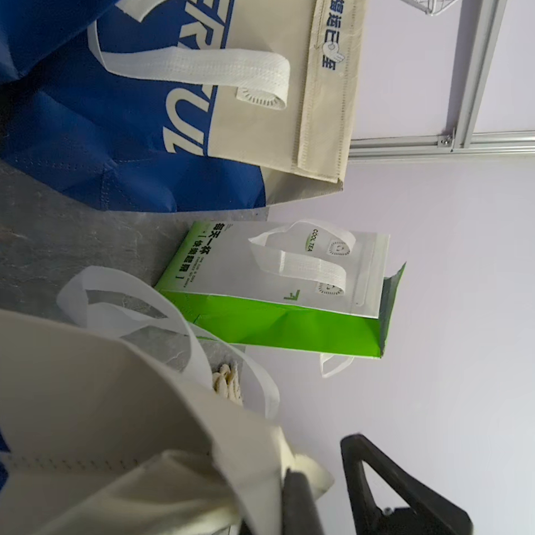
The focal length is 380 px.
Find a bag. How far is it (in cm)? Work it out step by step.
Location: (192, 110)
Edges: (31, 90), (357, 78)
Size in pixels = √((357 − 31)² + (90 − 78)²) = 326 px
Physical size ≈ 21.6 cm
Distance = focal length × physical size ÷ size in pixels = 380 × 21.6 ÷ 326 = 25.2 cm
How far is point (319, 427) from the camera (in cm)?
75.5
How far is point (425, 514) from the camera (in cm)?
18.3
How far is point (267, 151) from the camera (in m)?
0.23
